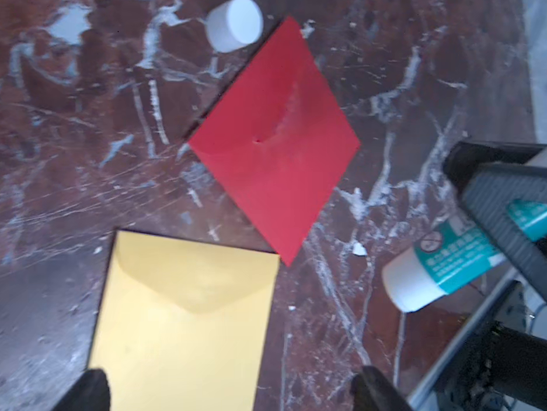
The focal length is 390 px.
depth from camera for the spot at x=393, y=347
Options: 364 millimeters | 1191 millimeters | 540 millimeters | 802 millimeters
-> 364 millimeters
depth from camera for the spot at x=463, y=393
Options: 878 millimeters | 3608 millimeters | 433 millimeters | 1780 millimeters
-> 433 millimeters
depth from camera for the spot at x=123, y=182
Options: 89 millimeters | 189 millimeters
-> 189 millimeters
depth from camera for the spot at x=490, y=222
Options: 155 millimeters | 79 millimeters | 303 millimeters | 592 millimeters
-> 155 millimeters
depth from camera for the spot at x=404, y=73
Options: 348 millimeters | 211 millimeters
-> 348 millimeters
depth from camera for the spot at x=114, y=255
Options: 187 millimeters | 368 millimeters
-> 187 millimeters
